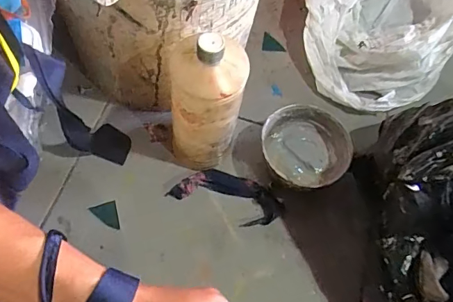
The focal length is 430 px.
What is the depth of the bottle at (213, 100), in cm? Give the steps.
Edge pixels: (208, 32), (208, 167)
Real size ≈ 16.3 cm
Size in pixels = 167 - 32 = 135 px
Depth = focal length * real size / size in pixels = 430 * 16.3 / 135 = 51.9 cm
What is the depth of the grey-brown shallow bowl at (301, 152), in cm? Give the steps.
Edge pixels: (261, 147), (353, 147)
Real size ≈ 12.4 cm
Size in pixels = 353 - 261 = 92 px
Depth = focal length * real size / size in pixels = 430 * 12.4 / 92 = 58.0 cm
